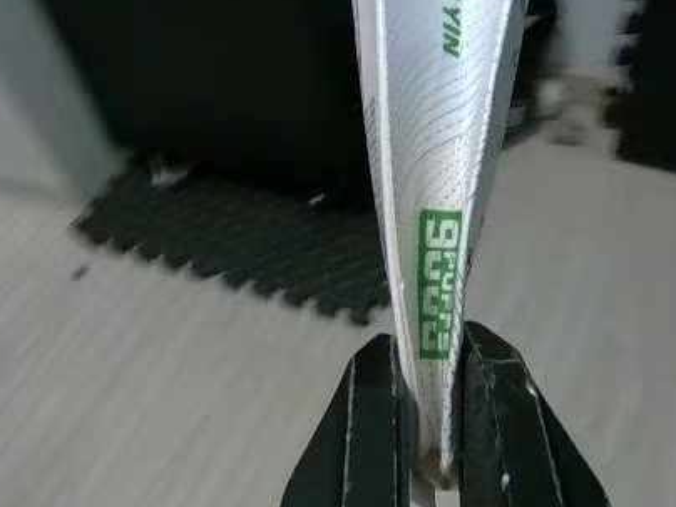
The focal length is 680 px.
excess range of the point at (x=303, y=263) relative to the flattened white packet seen at (x=439, y=97) (mm):
908
the point at (x=626, y=333) range from camera (mm):
874
distance between the point at (x=153, y=370) and the flattened white packet seen at (x=439, y=97) (mm):
911
